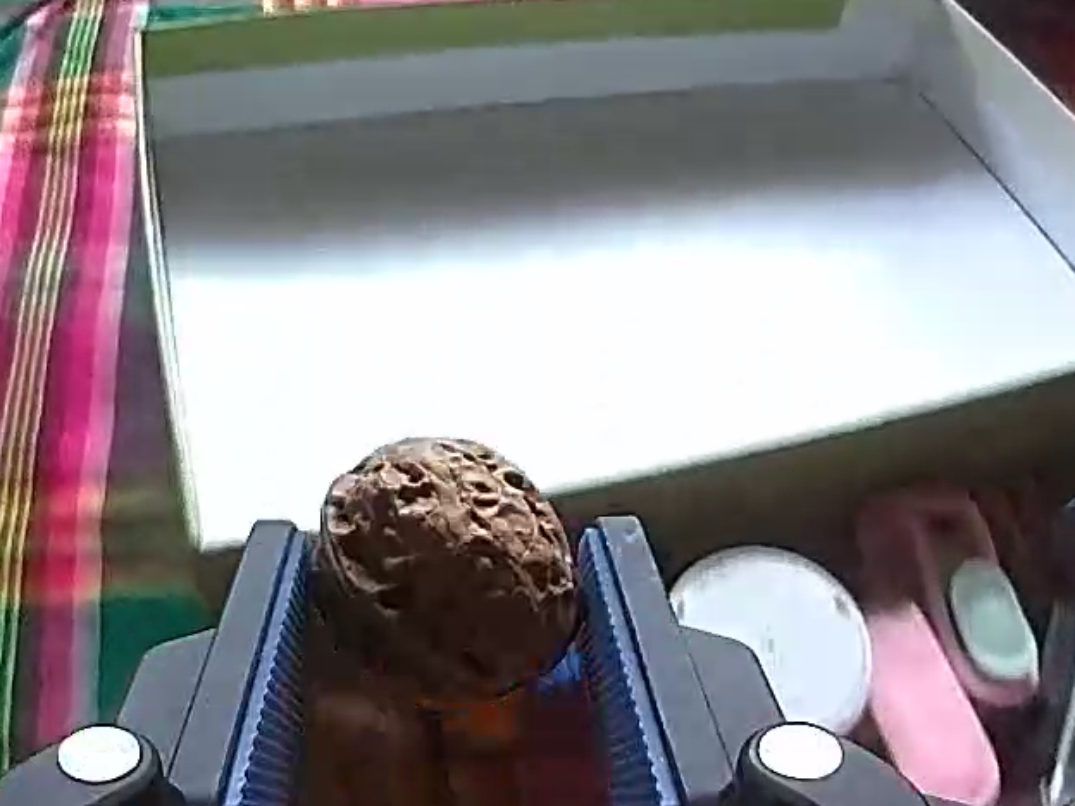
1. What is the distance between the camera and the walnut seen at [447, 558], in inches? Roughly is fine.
4 in.
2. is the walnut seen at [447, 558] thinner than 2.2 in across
Yes.
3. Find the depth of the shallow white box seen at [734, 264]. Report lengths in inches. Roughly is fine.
10 in.
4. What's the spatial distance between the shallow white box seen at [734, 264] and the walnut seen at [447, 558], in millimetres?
166 mm.
